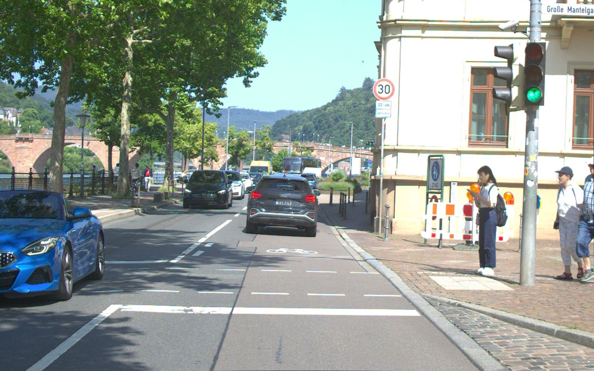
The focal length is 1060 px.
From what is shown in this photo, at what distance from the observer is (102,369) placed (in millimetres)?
8047

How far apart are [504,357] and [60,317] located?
15.4 feet

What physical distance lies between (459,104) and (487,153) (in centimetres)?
148

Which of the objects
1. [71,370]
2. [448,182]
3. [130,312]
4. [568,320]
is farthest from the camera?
[448,182]

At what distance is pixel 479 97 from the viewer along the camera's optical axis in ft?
92.4

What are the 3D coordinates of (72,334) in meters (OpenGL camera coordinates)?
(-2.06, -1.41, -9.83)

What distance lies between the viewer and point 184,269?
16.3 m

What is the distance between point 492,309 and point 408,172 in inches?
664

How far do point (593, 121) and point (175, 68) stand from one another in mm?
28315

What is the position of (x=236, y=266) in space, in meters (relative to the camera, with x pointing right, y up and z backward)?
(-0.96, -1.37, -17.34)

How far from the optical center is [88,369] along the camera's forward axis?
26.8ft

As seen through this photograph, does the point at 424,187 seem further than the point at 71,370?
Yes

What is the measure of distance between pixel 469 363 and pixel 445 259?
38.6ft

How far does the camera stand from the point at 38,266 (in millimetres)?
11840

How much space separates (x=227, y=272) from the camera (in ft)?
52.6

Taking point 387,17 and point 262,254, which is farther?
point 387,17

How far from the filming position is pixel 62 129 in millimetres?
35238

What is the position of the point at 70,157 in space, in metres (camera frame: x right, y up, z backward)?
(-7.48, 0.81, -35.21)

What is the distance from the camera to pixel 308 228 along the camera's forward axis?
26.0m

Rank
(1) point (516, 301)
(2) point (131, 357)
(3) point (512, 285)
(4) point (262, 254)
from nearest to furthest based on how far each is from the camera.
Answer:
1. (2) point (131, 357)
2. (1) point (516, 301)
3. (3) point (512, 285)
4. (4) point (262, 254)

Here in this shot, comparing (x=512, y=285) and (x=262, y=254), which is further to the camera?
(x=262, y=254)

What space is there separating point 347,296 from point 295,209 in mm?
12324

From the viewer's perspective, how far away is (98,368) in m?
8.15
